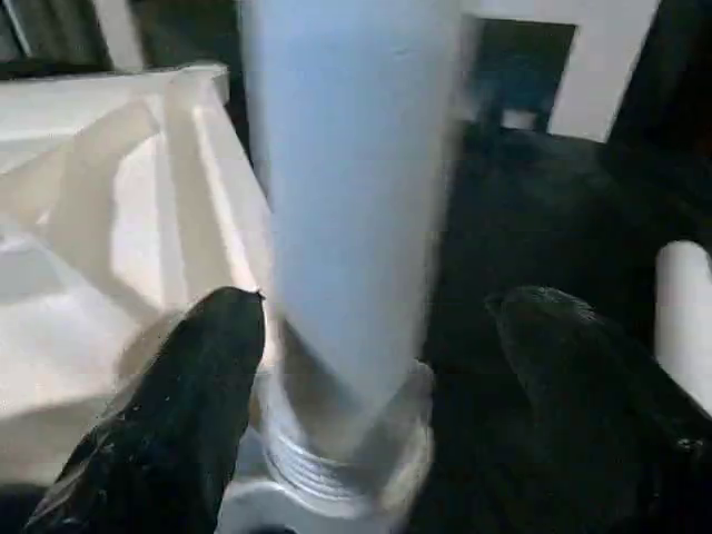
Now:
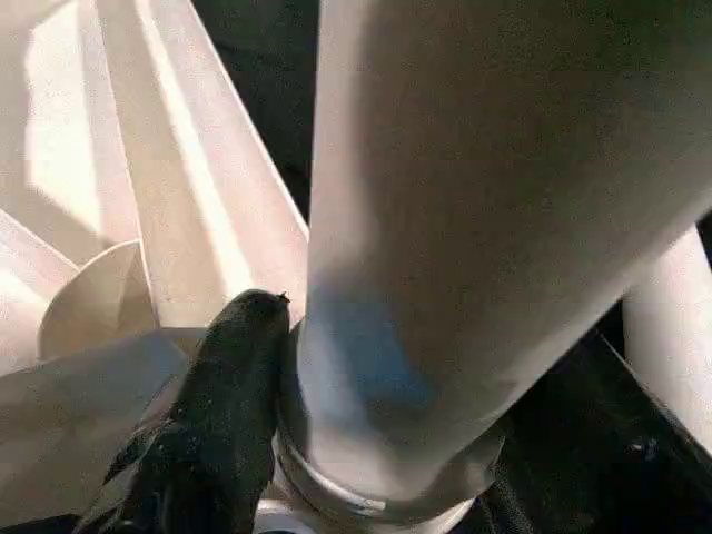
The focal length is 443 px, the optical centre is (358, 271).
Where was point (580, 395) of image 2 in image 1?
on the gripper
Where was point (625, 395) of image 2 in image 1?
on the gripper
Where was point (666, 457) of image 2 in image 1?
on the gripper
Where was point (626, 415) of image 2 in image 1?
on the gripper
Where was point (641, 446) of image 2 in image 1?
on the gripper
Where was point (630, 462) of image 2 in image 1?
on the gripper
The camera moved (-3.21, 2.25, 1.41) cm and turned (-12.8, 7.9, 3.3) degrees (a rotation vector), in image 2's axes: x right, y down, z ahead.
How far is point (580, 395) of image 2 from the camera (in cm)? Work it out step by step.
Same point in image 1: it moves with the camera, so can't triangulate
Depth by eye ≈ 7.3 cm
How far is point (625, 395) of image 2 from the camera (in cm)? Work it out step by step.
Same point in image 1: it moves with the camera, so can't triangulate
Depth by eye ≈ 6.9 cm
